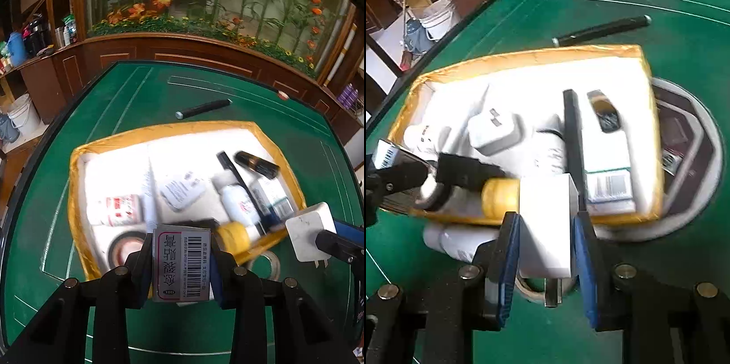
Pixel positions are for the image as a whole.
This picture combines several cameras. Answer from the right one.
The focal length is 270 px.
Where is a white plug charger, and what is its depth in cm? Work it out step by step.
Pixel: (495, 130)
Edge pixels: (469, 141), (517, 119)
Span in the image = √((517 − 469)² + (141 − 119)²) = 53 px
True span ≈ 5.6 cm
Distance = focal length × true span / span in the image = 270 × 5.6 / 53 = 28.5 cm
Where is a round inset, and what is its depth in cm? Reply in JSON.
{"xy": [692, 151], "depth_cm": 23.0}
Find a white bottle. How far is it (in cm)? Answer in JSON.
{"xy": [456, 242], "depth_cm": 21.5}
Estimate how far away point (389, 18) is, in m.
2.989
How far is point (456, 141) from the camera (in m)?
0.291
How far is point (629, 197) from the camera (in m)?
0.188
